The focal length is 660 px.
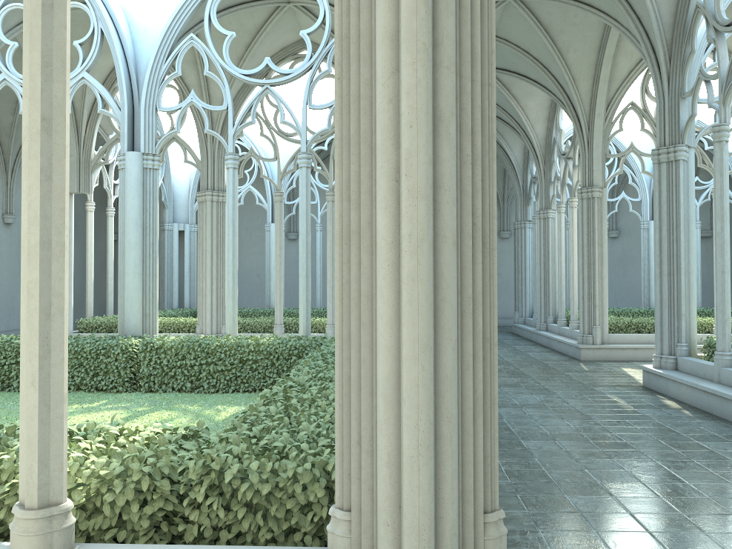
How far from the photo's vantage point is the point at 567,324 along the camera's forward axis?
19.1 meters

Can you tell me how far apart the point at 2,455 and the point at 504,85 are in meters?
17.6

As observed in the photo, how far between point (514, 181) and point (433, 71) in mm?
21845

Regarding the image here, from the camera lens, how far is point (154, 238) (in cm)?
1149

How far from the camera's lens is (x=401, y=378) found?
2641mm

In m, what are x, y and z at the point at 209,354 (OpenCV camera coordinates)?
(-2.48, 1.26, 10.38)

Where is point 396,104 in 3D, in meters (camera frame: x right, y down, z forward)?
(0.12, -0.69, 2.66)

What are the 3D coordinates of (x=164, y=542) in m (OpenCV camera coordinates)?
(-0.99, 1.32, 3.23)

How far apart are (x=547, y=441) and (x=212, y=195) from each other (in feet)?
36.0

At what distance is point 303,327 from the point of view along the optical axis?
11311 mm

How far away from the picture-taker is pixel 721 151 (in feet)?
30.9

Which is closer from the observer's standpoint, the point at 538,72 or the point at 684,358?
the point at 684,358

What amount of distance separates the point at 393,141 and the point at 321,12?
31.6ft

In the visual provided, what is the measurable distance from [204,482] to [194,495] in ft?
0.24

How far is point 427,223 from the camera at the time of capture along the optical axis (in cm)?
257

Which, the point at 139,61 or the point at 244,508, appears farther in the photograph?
the point at 139,61

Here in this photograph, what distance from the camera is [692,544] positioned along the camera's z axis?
4483mm

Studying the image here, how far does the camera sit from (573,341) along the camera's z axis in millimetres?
16437

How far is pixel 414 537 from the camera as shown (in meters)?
2.54

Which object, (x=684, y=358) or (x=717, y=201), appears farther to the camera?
(x=684, y=358)

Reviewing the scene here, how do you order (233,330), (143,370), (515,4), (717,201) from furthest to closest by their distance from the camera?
(515,4), (233,330), (143,370), (717,201)

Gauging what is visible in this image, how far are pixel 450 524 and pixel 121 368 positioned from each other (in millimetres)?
8843

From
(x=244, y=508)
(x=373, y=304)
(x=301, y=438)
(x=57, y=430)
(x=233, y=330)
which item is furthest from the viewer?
(x=233, y=330)
